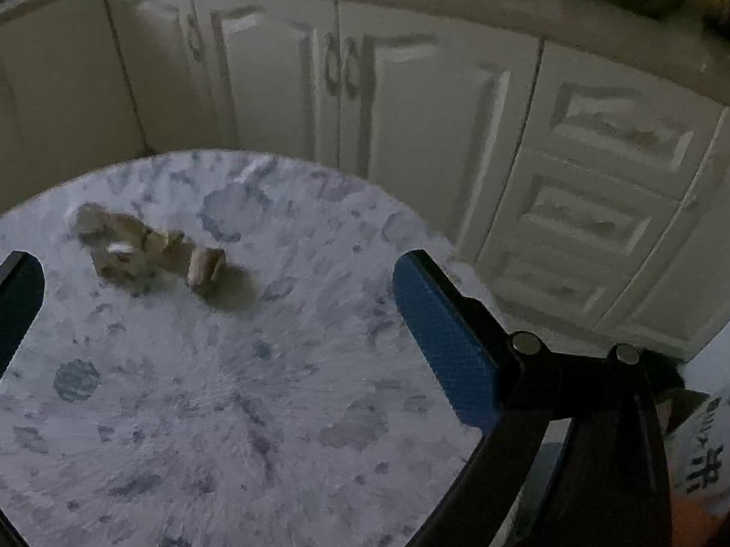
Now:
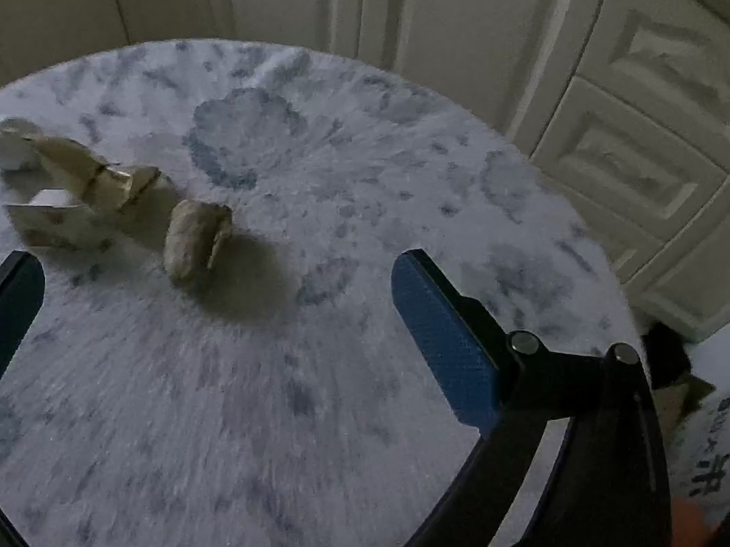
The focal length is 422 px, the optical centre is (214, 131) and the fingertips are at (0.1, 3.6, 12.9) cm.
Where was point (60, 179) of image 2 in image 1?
[124, 237]
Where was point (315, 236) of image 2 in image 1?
[273, 265]
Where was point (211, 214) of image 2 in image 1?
[213, 252]
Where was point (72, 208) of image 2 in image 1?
[133, 253]
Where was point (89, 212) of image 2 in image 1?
[143, 255]
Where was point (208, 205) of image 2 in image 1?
[212, 249]
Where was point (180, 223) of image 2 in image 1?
[196, 258]
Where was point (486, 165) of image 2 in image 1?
[386, 221]
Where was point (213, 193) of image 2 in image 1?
[215, 244]
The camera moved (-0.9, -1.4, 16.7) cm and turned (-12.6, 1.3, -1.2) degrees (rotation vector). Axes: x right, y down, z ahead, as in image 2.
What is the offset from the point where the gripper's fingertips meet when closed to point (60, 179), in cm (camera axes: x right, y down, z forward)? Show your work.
Same point in image 1: (124, 237)
Lens distortion: small
Without the rotation = (124, 237) rotated by (12.6, -1.3, 1.2) degrees = (116, 140)
Disparity in x = 116 - 60 = 56 px
Pixels from centre = 116 - 214 = -98 px
Depth = (focal length * move right - pixels from centre * move ahead) / disparity = (422 * (-0.9) - (-98) * 16.7) / 56 = (-379.8 - (-1636.6)) / 56 = 1256.8 / 56 = 22.4 cm
Right of the camera: about -8.7 cm
Down from the camera: about 2.7 cm
From the fingertips = (right, down, depth) - fingertips = (-8.7, 2.7, 22.4) - (0.1, 3.6, 12.9) = (-8.8, -0.9, 9.5) cm
Between the fingers? no
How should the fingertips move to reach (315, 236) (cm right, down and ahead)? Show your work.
Same point in image 1: (273, 265)
Lens distortion: too large to triangulate
Depth by eye: about 20.3 cm
Right of the camera: about 5.0 cm
Down from the camera: about 5.3 cm
From the fingertips = (right, down, depth) - fingertips = (5.0, 5.3, 20.3) - (0.1, 3.6, 12.9) = (4.9, 1.7, 7.4) cm
Between the fingers? no
